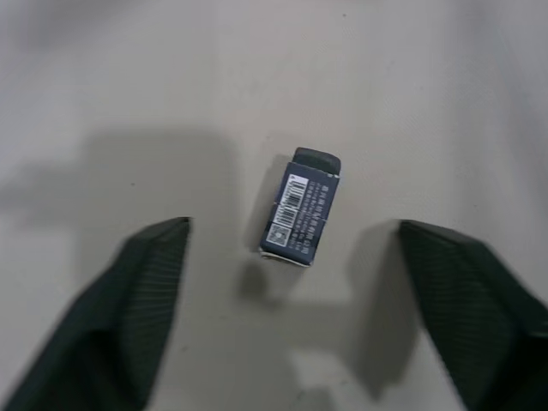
I want to know how far the point at (349, 208) is from the camera.
Answer: 10.5 centimetres
What distance is the point at (449, 214) from the camera at?
Answer: 10.2 centimetres
If I'm looking through this camera, how far away is the point at (293, 377)?
Answer: 9.7 centimetres
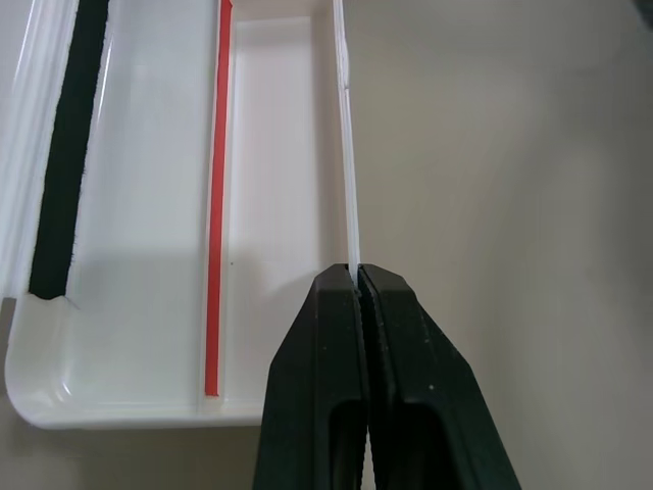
I want to know how far the point at (215, 105) is from the camera.
Answer: 14.8 centimetres
What distance is the point at (386, 356) from the camera at?
Answer: 6.3 centimetres
If I'm looking through this camera, how far away is the point at (165, 226)?
Answer: 13.3 centimetres
